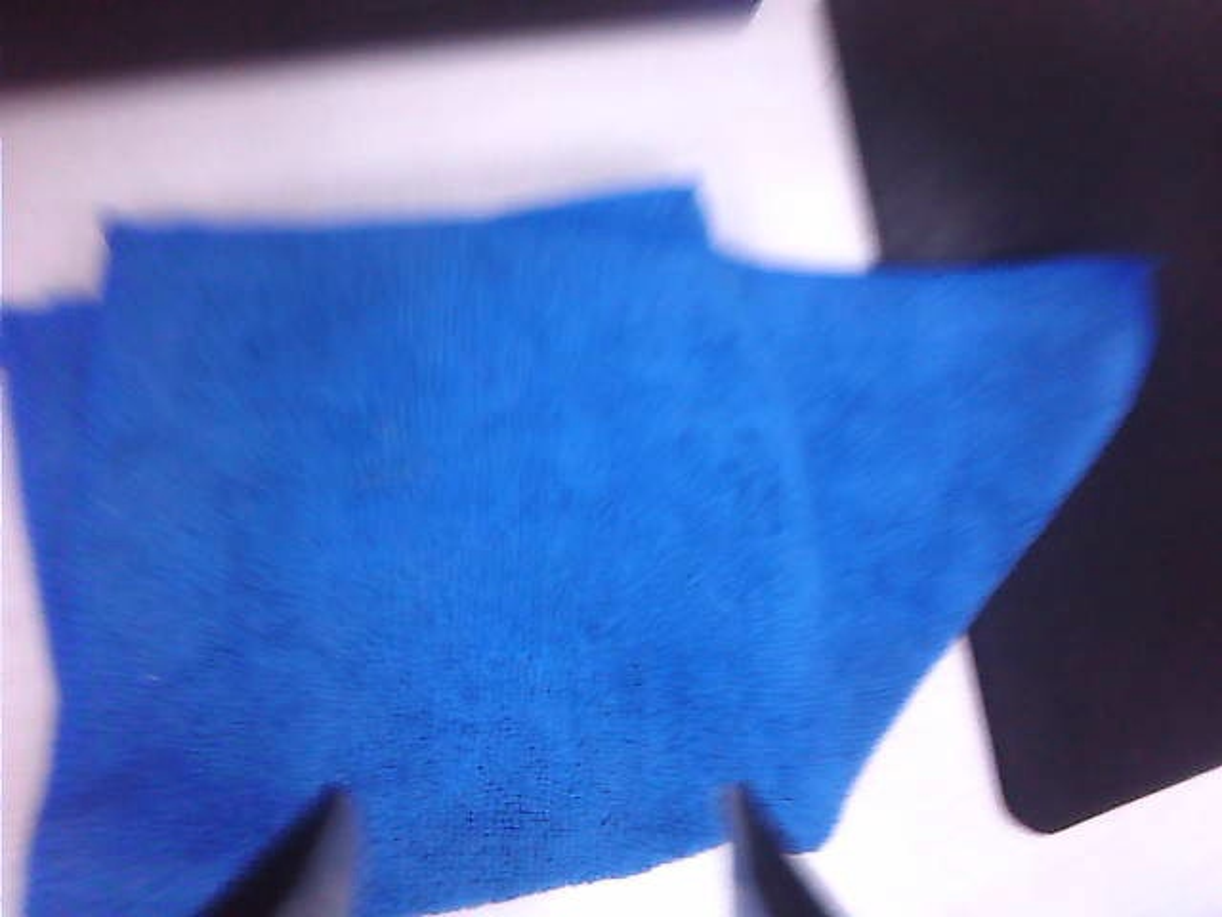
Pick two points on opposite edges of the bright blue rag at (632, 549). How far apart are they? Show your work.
True size ~ 26.8 cm
Edges: (41, 576), (1036, 531)
Size in the image = sqrt((1036 - 41)**2 + (576 - 531)**2) = 996 px
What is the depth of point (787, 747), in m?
0.220
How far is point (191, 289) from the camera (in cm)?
20.4
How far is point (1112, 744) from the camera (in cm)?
27.2
